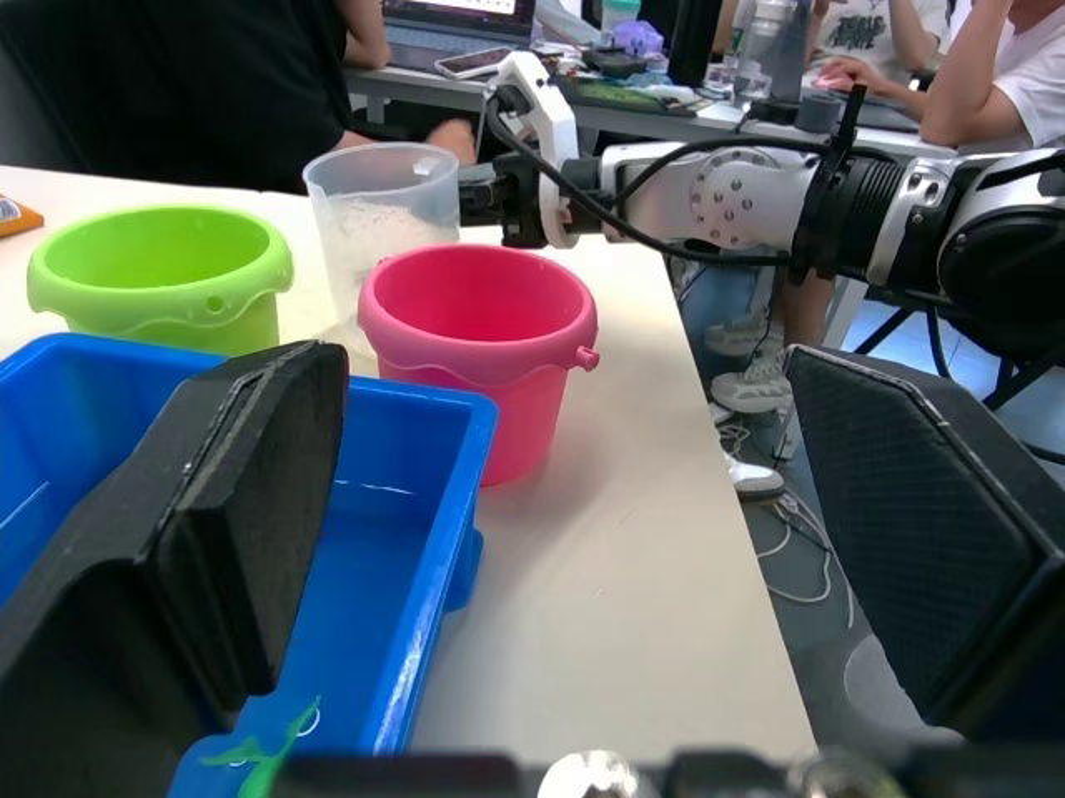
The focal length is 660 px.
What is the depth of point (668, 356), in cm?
45.8
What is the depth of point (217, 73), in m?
0.867
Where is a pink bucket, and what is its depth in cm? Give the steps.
Location: (496, 323)
Edge pixels: (410, 253), (558, 411)
Apparent size = √((558 - 410)² + (411 - 253)²) = 216 px
Physical size ≈ 12.1 cm
Depth = focal length · physical size / apparent size = 660 · 12.1 / 216 = 37.0 cm
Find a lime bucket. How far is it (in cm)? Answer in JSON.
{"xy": [145, 298], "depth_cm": 29.6}
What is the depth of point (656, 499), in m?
0.358
